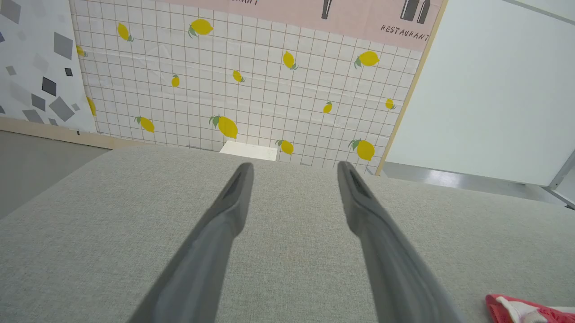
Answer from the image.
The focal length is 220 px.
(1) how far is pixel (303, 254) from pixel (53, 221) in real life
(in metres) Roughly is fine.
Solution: 0.29 metres
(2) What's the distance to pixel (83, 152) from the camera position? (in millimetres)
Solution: Its depth is about 956 millimetres.
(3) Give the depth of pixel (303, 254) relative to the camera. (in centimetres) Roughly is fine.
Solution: 24 centimetres, roughly.
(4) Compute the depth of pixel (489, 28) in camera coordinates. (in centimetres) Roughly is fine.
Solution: It's 89 centimetres away.
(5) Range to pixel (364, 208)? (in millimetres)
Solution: 98 millimetres, roughly.
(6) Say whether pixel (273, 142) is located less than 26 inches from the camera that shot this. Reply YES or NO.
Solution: NO.
